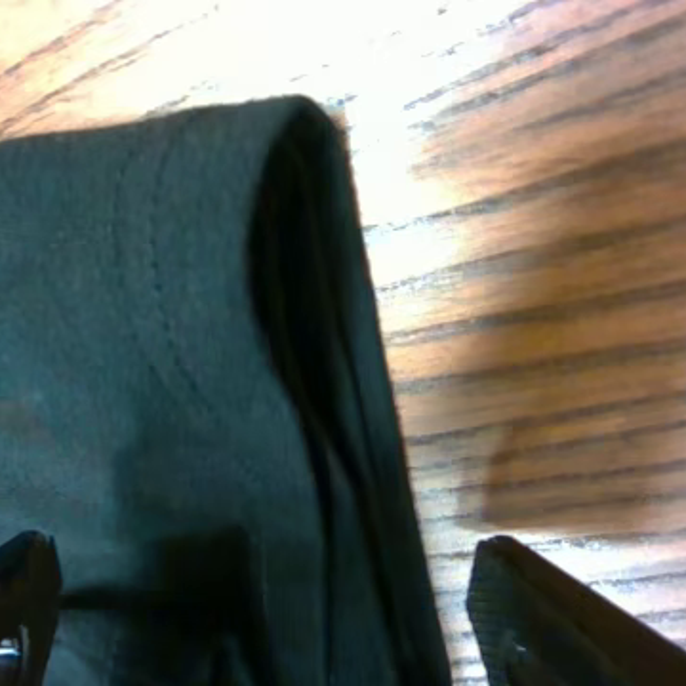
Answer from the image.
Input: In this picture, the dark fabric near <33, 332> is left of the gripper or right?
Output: left
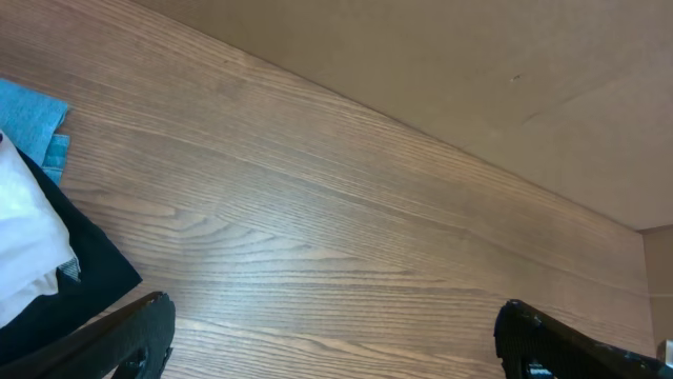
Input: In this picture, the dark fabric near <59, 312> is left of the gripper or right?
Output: left
